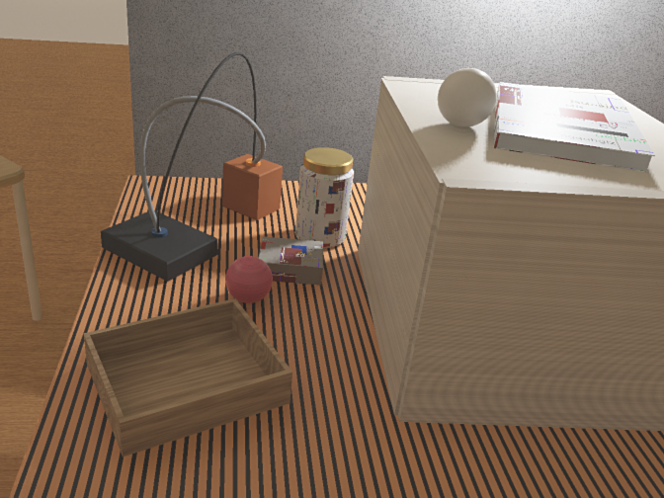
How far away from the viewer does the tray near column 183, row 372 sit?
Answer: The camera is 65.3 centimeters from the tray near column 183, row 372.
Is the spot at pixel column 282, row 87 in front of the ball near column 466, row 97, as seen from the camera? Reply YES or NO.
Answer: NO
Need depth of the jar near column 324, row 196 from the camera.
Answer: The jar near column 324, row 196 sits about 87.2 centimeters away.
Say how far the jar near column 324, row 196 is from the tray near column 183, row 372.
Answer: Roughly 32.8 centimeters in a straight line.
How far back from the lens is the spot at pixel column 30, row 402?
Answer: Approximately 152.4 centimeters.
distance from camera to the spot at pixel column 189, row 187?
Answer: The camera is 105.6 centimeters from the spot at pixel column 189, row 187.
The spot at pixel column 216, row 170 is how far from the spot at pixel column 647, row 193?
Answer: Estimated: 86.7 centimeters.
Which one is more distant from the lens: the spot at pixel column 389, row 155 or the spot at pixel column 216, row 170?
Answer: The more distant is the spot at pixel column 216, row 170.
